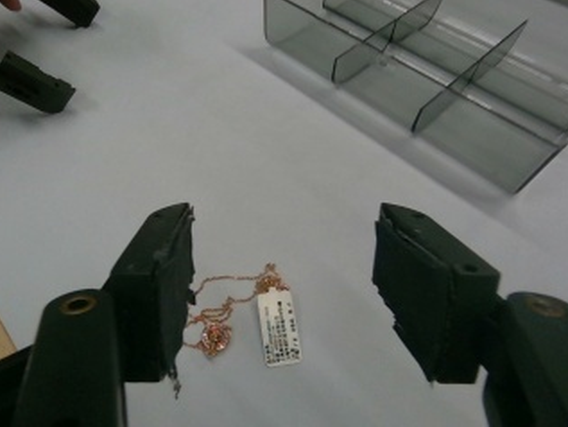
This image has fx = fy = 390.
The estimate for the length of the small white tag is 0.033 m.
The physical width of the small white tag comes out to 0.016 m.
